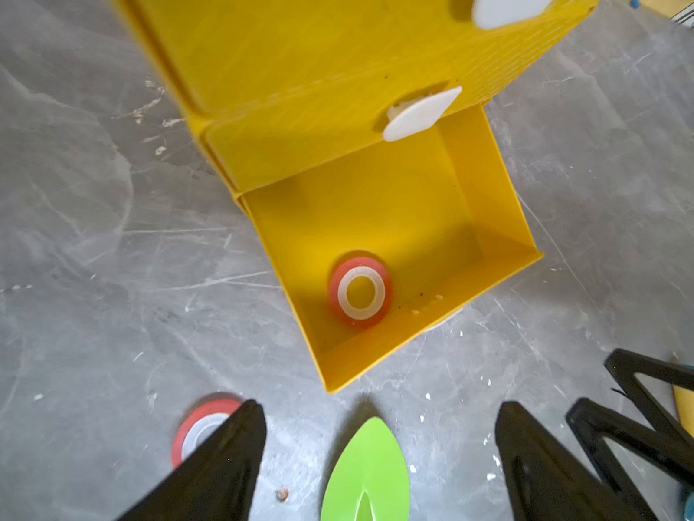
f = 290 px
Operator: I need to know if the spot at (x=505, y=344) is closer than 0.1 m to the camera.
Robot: No
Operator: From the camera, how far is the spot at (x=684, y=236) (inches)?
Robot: 13.4
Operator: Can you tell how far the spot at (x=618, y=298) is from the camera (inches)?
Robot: 12.2
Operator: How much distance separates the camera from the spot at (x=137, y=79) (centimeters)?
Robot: 22.6
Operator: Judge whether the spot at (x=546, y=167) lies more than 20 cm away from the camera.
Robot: Yes
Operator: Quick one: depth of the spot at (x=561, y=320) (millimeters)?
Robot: 291
